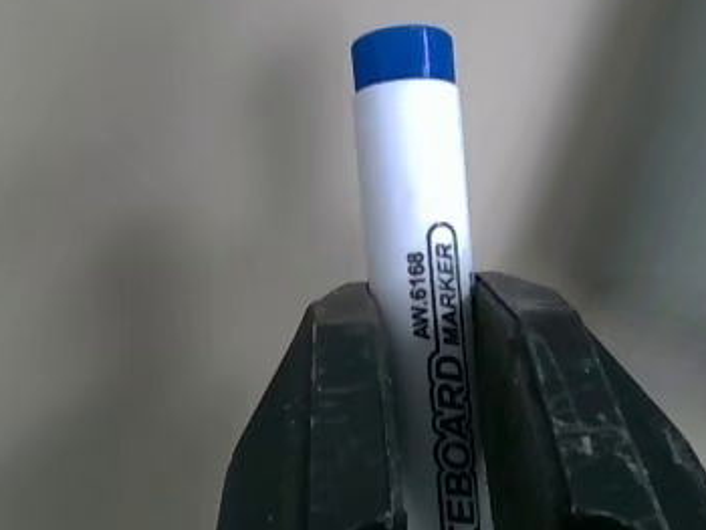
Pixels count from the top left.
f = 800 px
Based on this photo, what's the distance between pixel (626,260) and pixel (289,361) in inches? A rough figure will do. Just the number.
3
Distance, pixel (513,387) to pixel (406,260) in inches? A rough figure will do. Just the number.
1
distance from pixel (319,317) to pixel (567,45) in inches? A rough figure will do. Just the number.
4
Range to pixel (319,317) in inches? A rough figure will do. Just the number.
4
What distance separates pixel (444,337) from the camera in inches? A rough figure will do. Just the number.
4
